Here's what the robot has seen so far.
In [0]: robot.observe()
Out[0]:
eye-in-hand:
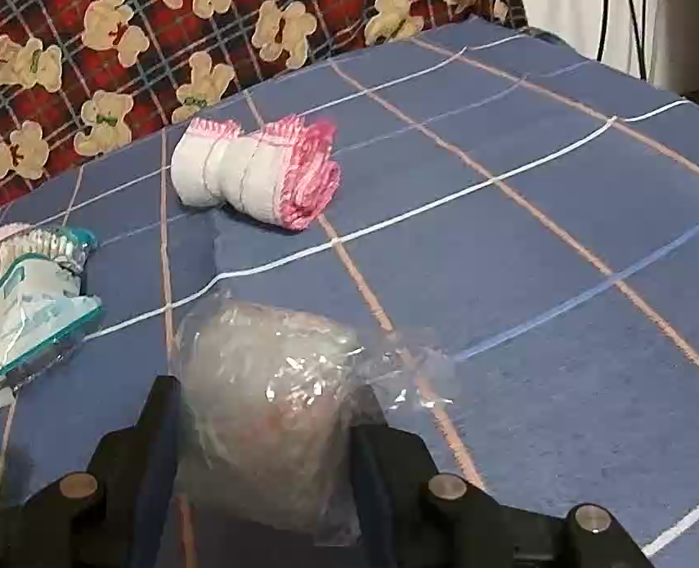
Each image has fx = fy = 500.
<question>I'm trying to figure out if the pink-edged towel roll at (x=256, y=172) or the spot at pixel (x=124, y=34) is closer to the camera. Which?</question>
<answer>the pink-edged towel roll at (x=256, y=172)</answer>
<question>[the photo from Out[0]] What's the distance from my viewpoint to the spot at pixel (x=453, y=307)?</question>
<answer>0.196 meters</answer>
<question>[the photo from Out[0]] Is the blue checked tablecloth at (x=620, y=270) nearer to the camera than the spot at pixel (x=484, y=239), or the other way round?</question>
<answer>the blue checked tablecloth at (x=620, y=270)</answer>
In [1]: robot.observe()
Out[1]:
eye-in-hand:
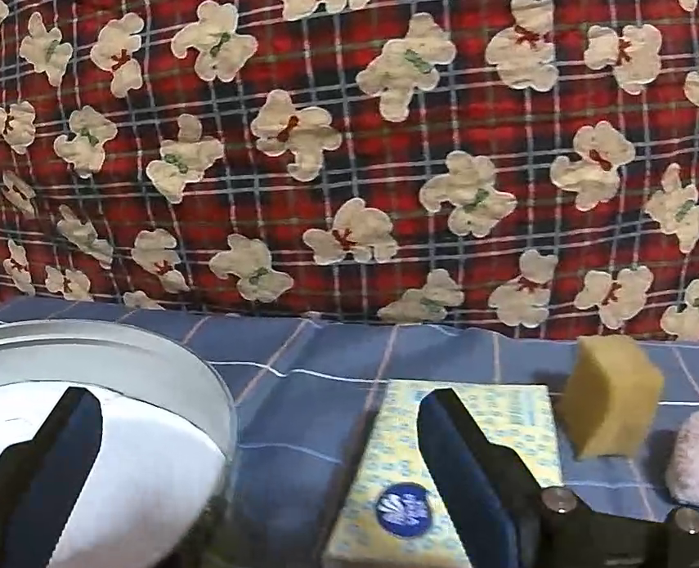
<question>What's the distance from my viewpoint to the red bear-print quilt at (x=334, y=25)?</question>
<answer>0.350 meters</answer>
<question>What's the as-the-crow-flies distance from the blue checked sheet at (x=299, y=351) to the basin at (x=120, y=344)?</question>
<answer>0.154 meters</answer>
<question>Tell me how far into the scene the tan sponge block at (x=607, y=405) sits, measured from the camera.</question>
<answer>0.260 meters</answer>
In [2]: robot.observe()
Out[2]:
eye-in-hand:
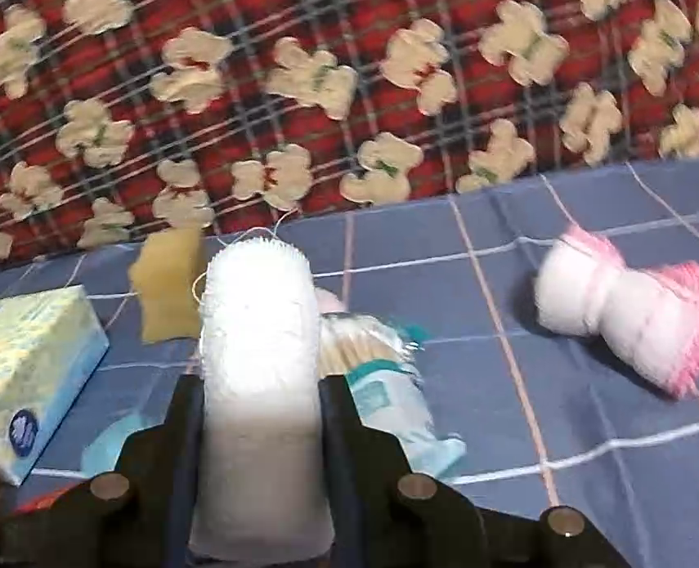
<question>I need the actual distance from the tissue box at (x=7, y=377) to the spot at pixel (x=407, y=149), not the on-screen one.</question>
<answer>0.358 meters</answer>
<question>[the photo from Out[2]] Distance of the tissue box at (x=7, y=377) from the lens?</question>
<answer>0.218 meters</answer>
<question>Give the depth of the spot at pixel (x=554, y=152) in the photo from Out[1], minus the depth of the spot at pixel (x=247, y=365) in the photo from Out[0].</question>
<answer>0.260 meters</answer>
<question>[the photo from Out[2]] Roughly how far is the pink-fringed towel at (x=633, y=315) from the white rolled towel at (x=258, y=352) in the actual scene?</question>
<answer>0.185 meters</answer>
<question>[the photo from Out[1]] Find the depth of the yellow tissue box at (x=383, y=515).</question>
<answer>0.181 meters</answer>
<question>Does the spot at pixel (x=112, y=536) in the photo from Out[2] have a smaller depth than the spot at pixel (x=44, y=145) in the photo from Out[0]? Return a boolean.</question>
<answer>true</answer>
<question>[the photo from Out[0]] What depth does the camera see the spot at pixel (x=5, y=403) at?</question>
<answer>0.202 meters</answer>
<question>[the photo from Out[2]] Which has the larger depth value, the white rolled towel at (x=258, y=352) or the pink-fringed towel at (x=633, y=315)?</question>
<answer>the pink-fringed towel</answer>
